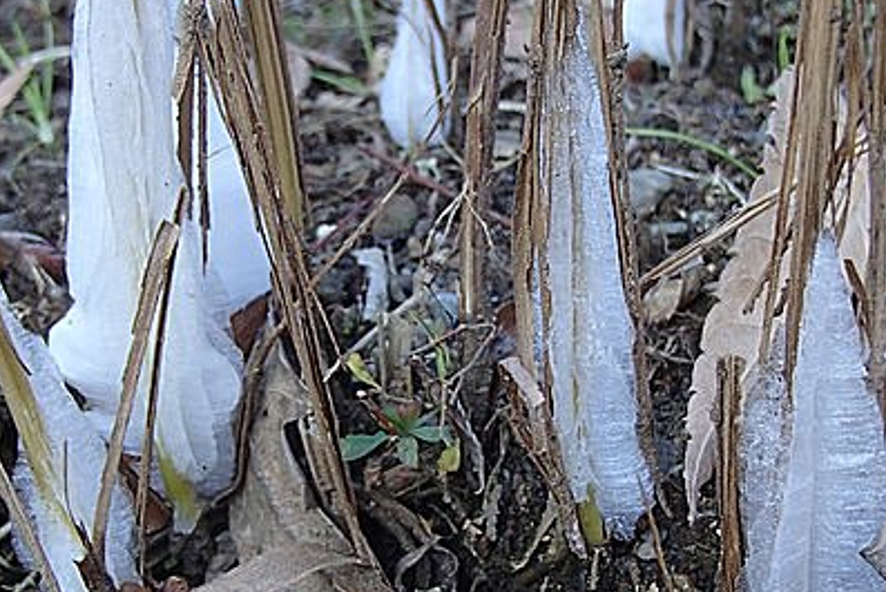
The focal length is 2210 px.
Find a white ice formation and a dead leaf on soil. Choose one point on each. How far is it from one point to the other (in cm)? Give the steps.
White ice formation: pixel (590, 304), depth ≈ 48.1 cm
Dead leaf on soil: pixel (735, 311), depth ≈ 51.7 cm
Gap across the image ≈ 3.7 cm
Depth gap = 51.7 - 48.1 = 3.6 cm
Distance = √(gap across the image² + depth gap²) = √(3.7² + 3.6²) = 5.2 cm
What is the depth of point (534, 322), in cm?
49.1
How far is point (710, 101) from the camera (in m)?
0.707
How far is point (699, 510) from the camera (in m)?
0.516
